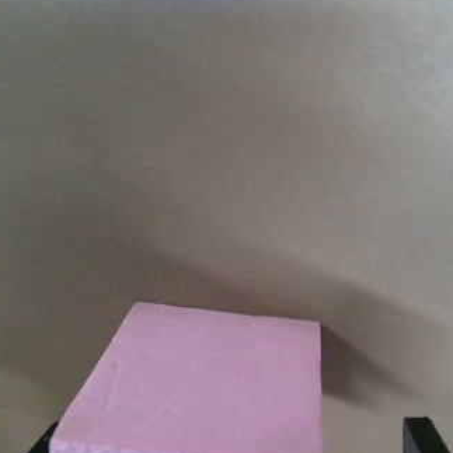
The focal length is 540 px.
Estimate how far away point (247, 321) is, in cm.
16.7
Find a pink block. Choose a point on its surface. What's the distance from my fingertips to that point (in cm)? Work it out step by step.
Where the fingertips would meet: at (245, 425), depth ≈ 16.4 cm
Pink block: at (185, 446), depth ≈ 11.6 cm
Ahead = object depth − fingertip depth = 11.6 − 16.4 = -4.8 cm
Right of the fingertips ≈ -1.0 cm
Down from the fingertips ≈ -1.3 cm
Total distance = √(ahead² + right² + down²) = √((-4.8)² + (-1.0)² + (-1.3)²) = 5.1 cm
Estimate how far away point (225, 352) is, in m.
0.150
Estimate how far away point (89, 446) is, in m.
0.114
